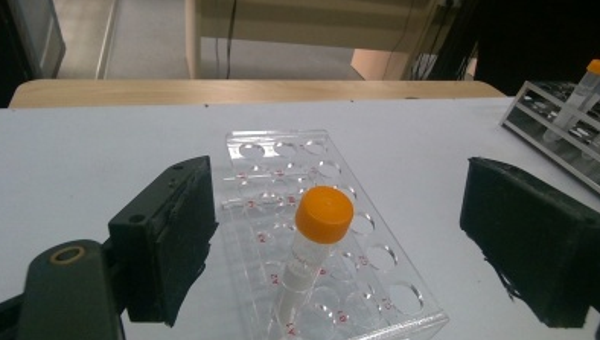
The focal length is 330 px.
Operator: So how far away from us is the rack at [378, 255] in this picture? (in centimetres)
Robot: roughly 18.2 centimetres
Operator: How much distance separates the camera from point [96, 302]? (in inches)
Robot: roughly 1.9 inches
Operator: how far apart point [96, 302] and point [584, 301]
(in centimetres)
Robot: roughly 9.3 centimetres
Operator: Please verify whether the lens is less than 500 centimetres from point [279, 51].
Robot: yes
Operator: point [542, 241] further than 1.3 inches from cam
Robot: yes
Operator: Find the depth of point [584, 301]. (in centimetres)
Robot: roughly 6.8 centimetres
